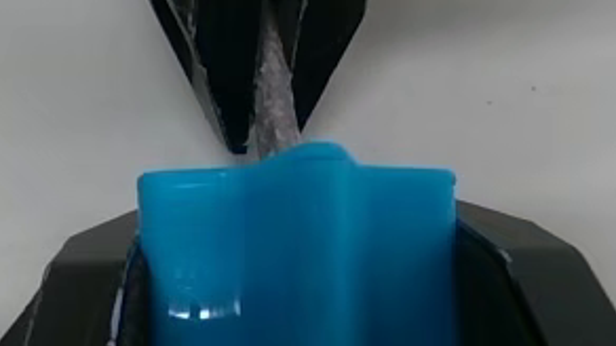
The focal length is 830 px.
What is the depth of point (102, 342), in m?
0.067
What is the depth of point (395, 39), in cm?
10.9
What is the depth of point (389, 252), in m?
0.081
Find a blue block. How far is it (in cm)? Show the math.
Pixel: (302, 309)
Opposite edges: (154, 320), (453, 302)
Apparent span = √((453 - 154)² + (320 - 302)²) = 300 px
True span ≈ 2.9 cm
Distance = focal length × true span / apparent span = 830 × 2.9 / 300 = 8.0 cm
